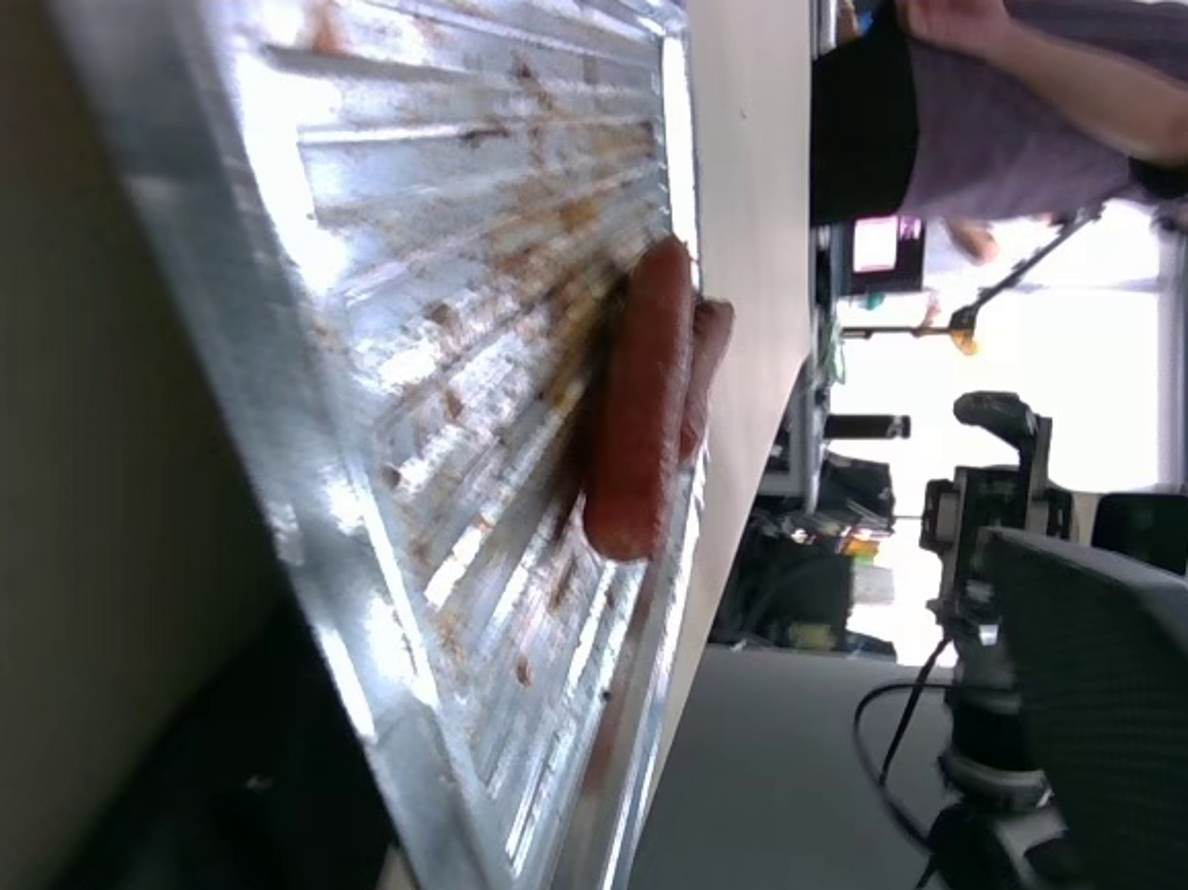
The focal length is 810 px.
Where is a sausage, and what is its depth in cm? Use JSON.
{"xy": [638, 430], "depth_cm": 13.8}
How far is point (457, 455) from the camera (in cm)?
10.1
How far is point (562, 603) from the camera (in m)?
0.136
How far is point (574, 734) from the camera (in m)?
0.138
